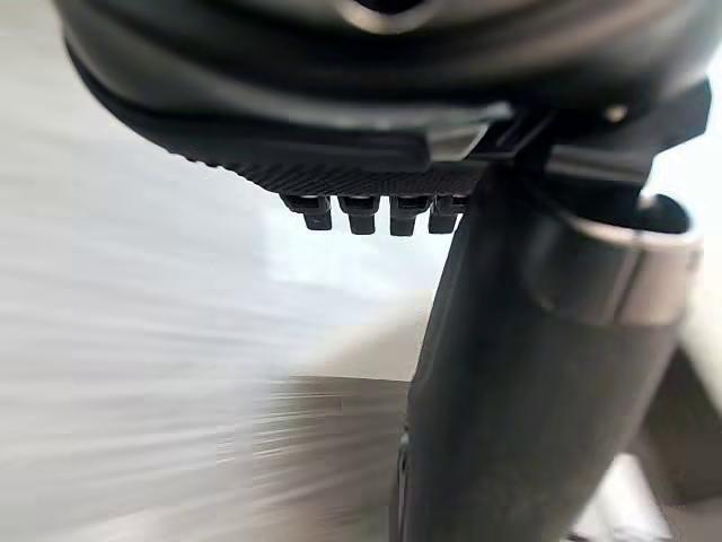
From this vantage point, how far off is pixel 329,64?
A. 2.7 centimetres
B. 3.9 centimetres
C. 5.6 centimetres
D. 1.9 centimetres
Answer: B
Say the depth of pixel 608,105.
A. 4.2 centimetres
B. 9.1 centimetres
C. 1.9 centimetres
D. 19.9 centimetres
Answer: A
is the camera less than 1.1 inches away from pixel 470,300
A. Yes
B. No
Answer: B
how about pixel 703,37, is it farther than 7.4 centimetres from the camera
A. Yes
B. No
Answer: B
